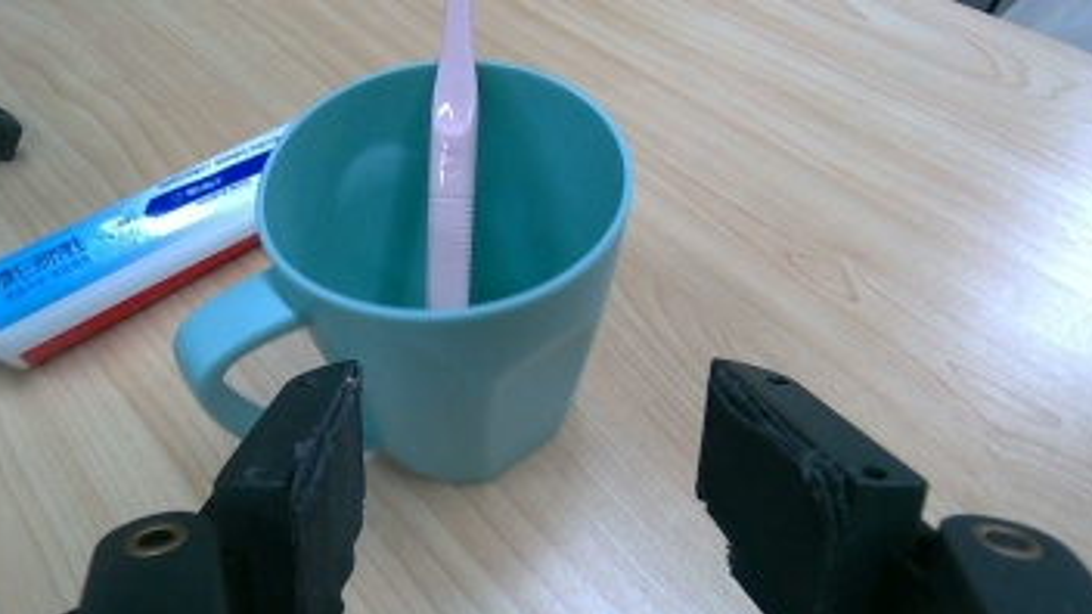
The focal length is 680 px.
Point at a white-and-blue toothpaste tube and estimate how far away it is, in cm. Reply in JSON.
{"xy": [35, 302], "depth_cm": 23.4}
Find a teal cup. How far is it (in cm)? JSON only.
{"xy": [469, 367], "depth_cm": 15.1}
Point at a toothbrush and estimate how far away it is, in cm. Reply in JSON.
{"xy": [451, 159], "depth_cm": 17.8}
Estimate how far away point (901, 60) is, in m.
0.332
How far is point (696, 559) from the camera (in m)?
0.205
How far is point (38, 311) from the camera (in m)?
0.235
